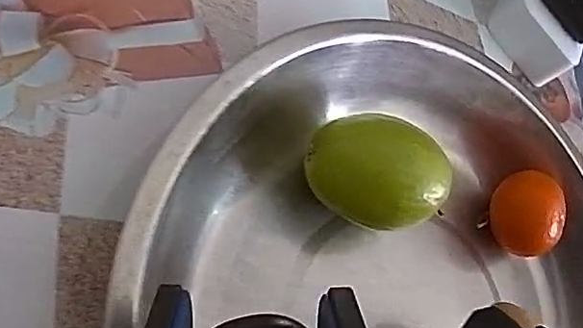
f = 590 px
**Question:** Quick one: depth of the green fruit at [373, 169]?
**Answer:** About 18.7 cm

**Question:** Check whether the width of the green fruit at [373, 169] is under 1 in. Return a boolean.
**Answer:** False

